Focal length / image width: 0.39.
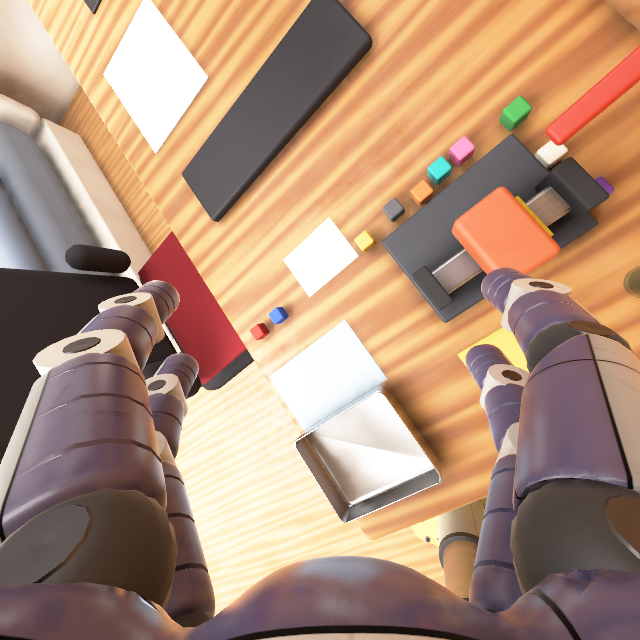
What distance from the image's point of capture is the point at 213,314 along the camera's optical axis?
2.849ft

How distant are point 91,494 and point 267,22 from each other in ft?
2.67

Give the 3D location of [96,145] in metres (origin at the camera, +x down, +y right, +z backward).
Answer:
(-1.219, -1.561, -1.907)

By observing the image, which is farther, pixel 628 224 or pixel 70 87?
pixel 70 87

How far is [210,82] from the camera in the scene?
615 mm

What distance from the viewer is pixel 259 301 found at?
60.9cm

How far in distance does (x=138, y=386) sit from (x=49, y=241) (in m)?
1.86

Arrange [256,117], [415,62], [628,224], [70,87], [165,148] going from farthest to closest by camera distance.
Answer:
1. [70,87]
2. [165,148]
3. [256,117]
4. [415,62]
5. [628,224]

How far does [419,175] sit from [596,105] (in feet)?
0.73

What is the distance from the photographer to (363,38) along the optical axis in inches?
18.44

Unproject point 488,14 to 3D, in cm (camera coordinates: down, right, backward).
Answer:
(-47.2, 26.0, -42.1)

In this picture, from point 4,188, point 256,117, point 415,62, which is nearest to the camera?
point 415,62

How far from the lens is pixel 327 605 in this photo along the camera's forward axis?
3.2 cm

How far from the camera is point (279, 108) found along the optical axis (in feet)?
1.75

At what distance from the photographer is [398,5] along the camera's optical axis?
18.34 inches

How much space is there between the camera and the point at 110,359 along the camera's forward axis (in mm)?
96

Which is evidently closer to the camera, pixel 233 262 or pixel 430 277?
pixel 430 277

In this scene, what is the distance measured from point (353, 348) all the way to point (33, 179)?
206.4 cm

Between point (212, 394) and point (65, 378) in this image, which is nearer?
point (65, 378)

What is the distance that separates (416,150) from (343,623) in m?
0.57

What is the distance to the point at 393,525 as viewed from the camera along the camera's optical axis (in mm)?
534

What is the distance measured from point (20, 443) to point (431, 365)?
1.656 ft

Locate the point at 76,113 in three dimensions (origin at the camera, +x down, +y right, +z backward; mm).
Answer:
(-1482, -1748, -1960)
